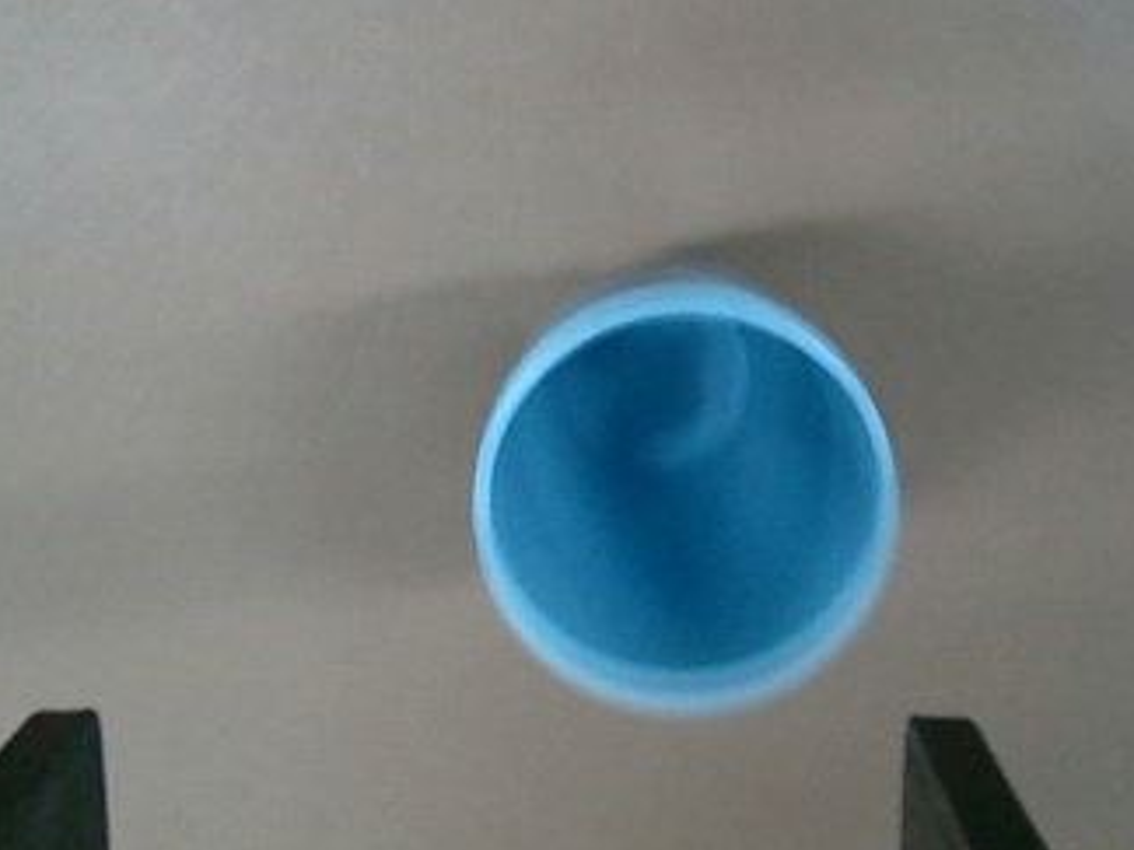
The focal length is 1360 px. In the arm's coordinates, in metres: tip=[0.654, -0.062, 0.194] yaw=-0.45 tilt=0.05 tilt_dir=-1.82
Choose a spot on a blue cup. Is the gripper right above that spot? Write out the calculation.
Blue cup: at (684, 463)
Spot straight below the gripper: (528, 561)
Gap right in the picture ≈ 0.036 m
Gap up in the picture ≈ -0.007 m (as if seen from straight overhead; perspective puts the point's pixel above the landing spot)
Picture right, in the arm's axes = (cos(yaw), sin(yaw)) = (cos(-0.45), sin(-0.45)) = (0.900, -0.435)
Picture up, in the arm's axes = (-sin(yaw), cos(yaw)) = (0.435, 0.900)
Move = gap right × picture right + gap up × picture up = 0.036 × (0.900, -0.435) + (-0.007) × (0.435, 0.900) = (0.029, -0.022) m
Target = tip + move = (0.654, -0.062) + (0.029, -0.022) = (0.683, -0.084) m
Distance to move = √(0.029² + (-0.022)²) = 0.036 m
Lined up (within 0.02 m)? 0.036 ≥ 0.02, so no
